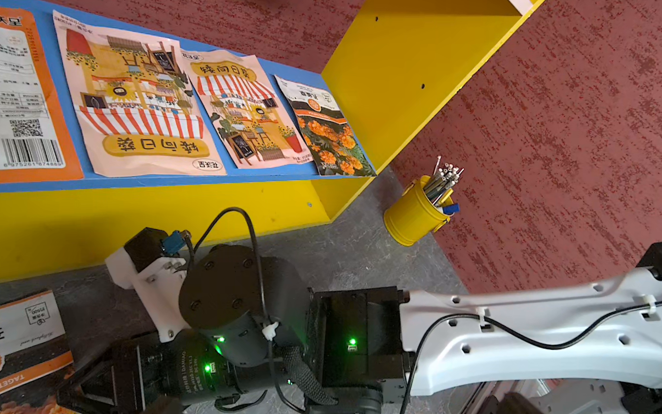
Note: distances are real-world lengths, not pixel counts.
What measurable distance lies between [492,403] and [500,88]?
594 mm

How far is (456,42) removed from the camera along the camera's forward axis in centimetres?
41.4

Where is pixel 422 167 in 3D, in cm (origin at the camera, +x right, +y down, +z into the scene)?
(24.1, -9.5, 86.2)

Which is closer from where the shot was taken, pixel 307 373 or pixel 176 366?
pixel 307 373

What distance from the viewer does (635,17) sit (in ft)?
1.85

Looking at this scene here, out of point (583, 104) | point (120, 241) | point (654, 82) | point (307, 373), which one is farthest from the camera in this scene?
point (583, 104)

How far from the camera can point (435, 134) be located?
0.83 m

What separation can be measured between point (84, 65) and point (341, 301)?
0.31 metres

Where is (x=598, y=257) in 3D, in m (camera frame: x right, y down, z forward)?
(0.529, 0.094, 0.631)

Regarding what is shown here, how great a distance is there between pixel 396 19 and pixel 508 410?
1.607 feet

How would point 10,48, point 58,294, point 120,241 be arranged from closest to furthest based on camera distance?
1. point 10,48
2. point 58,294
3. point 120,241

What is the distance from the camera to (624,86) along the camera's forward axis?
0.58 metres

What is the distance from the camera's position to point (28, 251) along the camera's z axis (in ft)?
1.07

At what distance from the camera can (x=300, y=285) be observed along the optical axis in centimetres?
22.2

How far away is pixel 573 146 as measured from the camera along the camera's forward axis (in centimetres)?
64.0

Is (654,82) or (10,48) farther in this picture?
(654,82)

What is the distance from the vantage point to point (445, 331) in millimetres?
221

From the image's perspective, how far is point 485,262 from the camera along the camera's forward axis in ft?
2.56

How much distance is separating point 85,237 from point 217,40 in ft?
1.36

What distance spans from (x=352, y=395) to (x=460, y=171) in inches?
25.26

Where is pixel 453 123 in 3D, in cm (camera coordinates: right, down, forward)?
(29.6, -18.5, 79.5)

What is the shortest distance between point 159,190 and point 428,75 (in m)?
0.38

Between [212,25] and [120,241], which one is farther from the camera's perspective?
[212,25]
